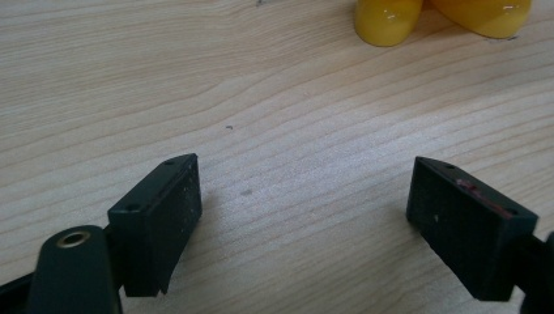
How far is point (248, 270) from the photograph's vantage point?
9.4 centimetres

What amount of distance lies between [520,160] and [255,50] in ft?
0.414

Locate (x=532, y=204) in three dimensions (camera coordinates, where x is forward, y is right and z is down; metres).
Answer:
(0.105, 0.095, 0.018)

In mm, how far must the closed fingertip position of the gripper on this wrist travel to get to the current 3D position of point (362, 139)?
30

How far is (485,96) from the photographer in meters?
0.130

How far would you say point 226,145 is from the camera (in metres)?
0.116

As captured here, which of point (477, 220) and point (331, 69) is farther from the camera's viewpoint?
point (331, 69)

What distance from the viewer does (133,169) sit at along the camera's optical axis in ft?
0.364

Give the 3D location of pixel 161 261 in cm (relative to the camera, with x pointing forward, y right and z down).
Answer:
(6.5, -2.7, 2.4)

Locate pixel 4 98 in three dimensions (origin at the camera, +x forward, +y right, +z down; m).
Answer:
(0.127, -0.123, -0.026)

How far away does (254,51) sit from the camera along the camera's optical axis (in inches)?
5.62

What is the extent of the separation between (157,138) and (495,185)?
0.446ft

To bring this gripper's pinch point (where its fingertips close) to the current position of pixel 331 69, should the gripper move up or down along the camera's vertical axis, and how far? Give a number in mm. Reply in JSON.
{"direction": "up", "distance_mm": 50}

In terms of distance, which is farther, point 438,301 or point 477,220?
point 438,301

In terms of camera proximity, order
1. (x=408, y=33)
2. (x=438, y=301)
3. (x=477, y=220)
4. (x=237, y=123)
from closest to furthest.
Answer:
(x=477, y=220) → (x=438, y=301) → (x=237, y=123) → (x=408, y=33)

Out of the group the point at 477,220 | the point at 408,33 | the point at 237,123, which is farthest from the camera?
the point at 408,33

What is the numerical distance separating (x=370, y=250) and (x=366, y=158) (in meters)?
0.036

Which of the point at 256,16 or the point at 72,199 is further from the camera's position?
the point at 256,16

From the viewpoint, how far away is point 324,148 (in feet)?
0.380

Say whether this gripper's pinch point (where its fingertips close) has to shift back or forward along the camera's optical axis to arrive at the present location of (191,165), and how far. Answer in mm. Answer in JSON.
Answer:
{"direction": "back", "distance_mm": 30}

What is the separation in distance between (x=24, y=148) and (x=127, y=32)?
0.075 meters

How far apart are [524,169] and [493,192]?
0.218 ft

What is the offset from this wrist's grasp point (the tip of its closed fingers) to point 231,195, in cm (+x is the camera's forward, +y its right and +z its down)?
(-0.7, -2.6, 0.7)

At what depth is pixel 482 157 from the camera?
0.114 m

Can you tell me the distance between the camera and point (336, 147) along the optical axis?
116 mm

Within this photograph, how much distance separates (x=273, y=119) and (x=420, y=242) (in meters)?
0.073

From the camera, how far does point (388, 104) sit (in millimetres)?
127
